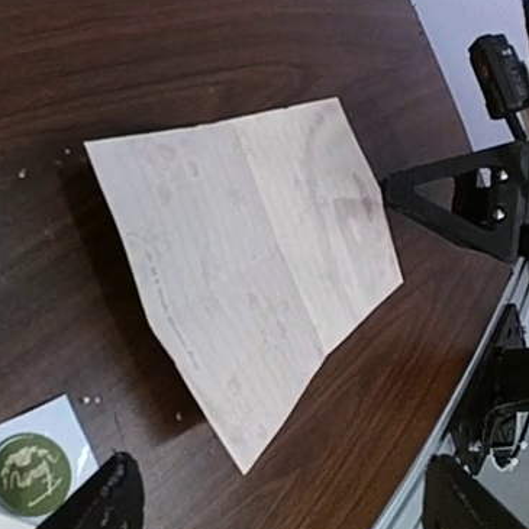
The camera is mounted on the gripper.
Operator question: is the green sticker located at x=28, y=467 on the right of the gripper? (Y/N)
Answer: N
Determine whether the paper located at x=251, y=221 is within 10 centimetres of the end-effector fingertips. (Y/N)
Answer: N
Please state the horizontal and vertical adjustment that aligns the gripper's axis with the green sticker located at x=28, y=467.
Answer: left: 9.2 centimetres / down: 5.2 centimetres
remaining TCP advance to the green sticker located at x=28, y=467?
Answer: 3.4 centimetres
